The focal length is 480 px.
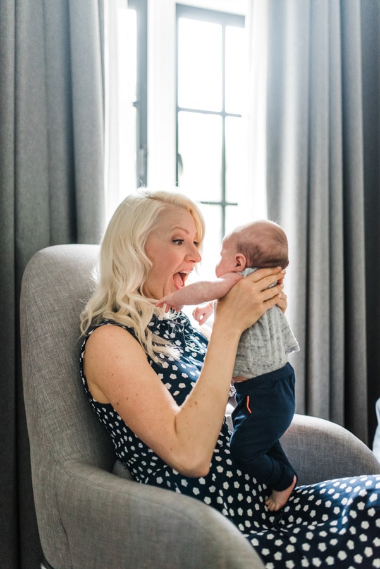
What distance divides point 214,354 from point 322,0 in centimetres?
172

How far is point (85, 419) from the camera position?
3.87 ft

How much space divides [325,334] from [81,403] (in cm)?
118

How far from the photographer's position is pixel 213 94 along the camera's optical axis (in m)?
2.32

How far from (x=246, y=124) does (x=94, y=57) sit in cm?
74

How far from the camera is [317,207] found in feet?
6.61

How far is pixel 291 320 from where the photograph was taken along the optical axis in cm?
203

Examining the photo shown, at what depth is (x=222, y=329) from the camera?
1.09 meters

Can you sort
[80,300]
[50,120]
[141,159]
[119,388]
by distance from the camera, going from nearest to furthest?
[119,388]
[80,300]
[50,120]
[141,159]

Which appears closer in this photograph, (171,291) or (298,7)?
(171,291)

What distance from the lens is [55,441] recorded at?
1108 millimetres

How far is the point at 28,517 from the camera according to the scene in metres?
1.69

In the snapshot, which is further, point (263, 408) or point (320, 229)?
point (320, 229)

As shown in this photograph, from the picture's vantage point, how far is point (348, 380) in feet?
7.03

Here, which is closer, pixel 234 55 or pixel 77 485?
pixel 77 485

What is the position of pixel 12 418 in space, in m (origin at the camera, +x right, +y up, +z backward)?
(-0.61, -0.46, -1.66)

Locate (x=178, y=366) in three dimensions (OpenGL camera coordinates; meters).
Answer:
(-0.03, -0.20, -1.17)

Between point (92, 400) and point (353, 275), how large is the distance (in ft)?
4.54

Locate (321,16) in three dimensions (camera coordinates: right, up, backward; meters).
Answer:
(0.55, 1.12, -2.01)

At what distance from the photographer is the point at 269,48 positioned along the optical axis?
79.6 inches

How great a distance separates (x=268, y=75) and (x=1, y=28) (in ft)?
3.44

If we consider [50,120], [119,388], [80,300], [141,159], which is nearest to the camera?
[119,388]

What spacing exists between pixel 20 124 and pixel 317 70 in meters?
1.23
